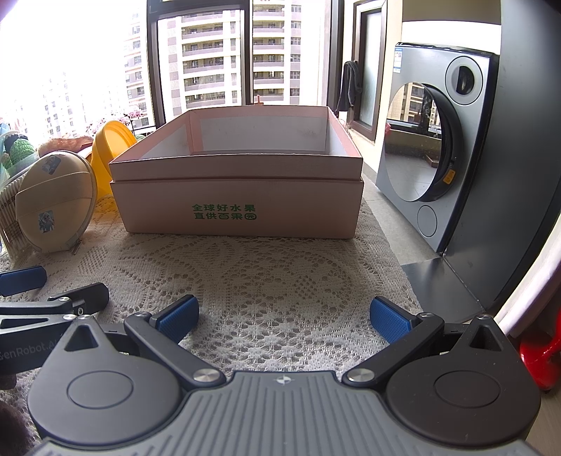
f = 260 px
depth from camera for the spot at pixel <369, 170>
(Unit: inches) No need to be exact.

The spot at pixel <369, 170> sits about 59 inches away.

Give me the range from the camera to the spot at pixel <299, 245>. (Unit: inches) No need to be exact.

Looks like 8 inches.

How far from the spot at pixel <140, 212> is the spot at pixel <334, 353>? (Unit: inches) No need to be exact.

Approximately 7 inches.

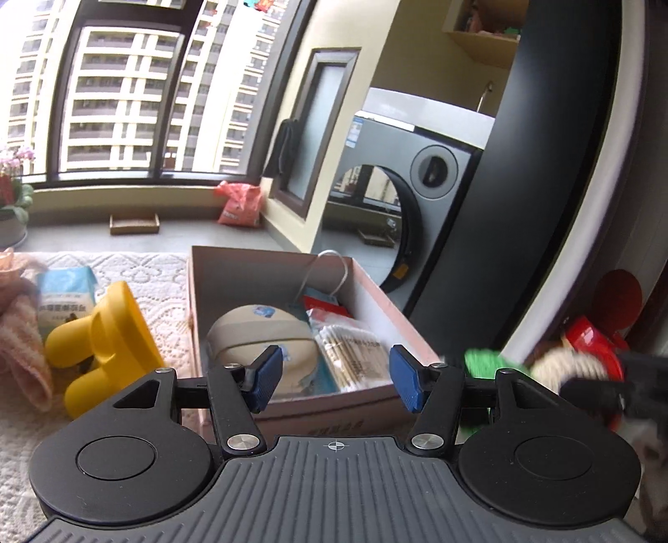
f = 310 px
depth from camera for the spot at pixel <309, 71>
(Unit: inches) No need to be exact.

The spot at pixel <309, 71> sits about 61 inches away.

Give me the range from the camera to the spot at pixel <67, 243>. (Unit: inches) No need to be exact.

Looks like 44 inches.

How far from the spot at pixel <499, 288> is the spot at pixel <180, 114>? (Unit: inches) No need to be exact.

Approximately 73 inches.

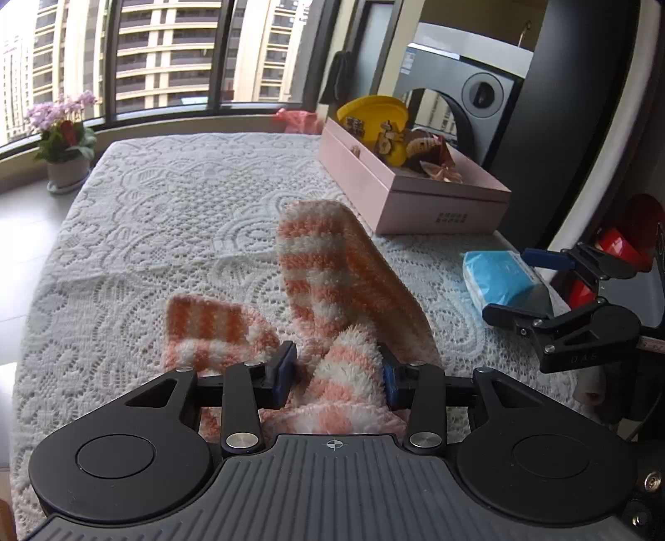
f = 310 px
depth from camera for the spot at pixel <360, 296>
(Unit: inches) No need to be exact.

The spot at pixel <360, 296> sits about 5 inches away.

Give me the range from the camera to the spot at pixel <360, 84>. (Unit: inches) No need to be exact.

Looks like 63 inches.

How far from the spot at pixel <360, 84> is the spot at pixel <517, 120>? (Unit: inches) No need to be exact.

Approximately 42 inches.

